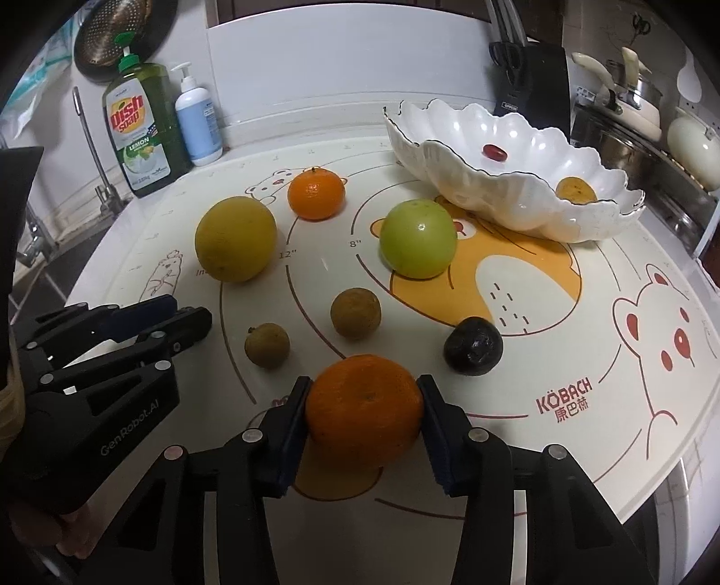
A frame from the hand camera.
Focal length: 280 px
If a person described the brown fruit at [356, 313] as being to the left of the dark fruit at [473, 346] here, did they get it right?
yes
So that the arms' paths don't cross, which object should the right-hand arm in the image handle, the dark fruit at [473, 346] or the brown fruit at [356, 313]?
the dark fruit
